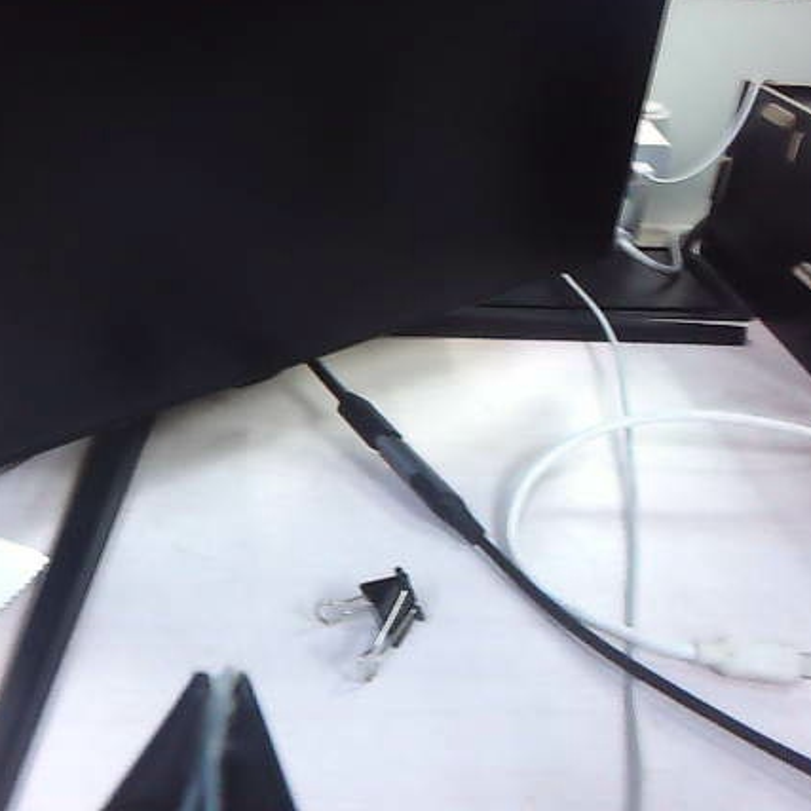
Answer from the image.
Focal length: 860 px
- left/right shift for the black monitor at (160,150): left: 4 centimetres
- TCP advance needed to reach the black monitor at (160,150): 22 centimetres
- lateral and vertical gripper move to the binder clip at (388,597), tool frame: right: 4 centimetres and down: 14 centimetres
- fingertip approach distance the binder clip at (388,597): 16 centimetres
